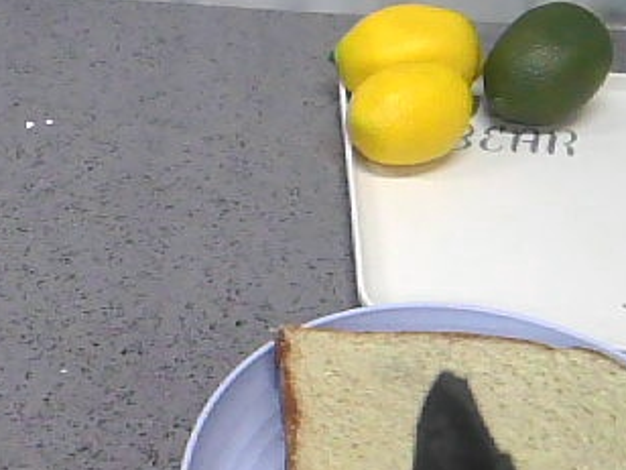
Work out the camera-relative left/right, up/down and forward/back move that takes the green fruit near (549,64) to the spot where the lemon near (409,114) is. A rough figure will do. 87 mm left, 34 mm down and 35 mm back
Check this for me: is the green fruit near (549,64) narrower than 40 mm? no
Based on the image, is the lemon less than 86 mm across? yes
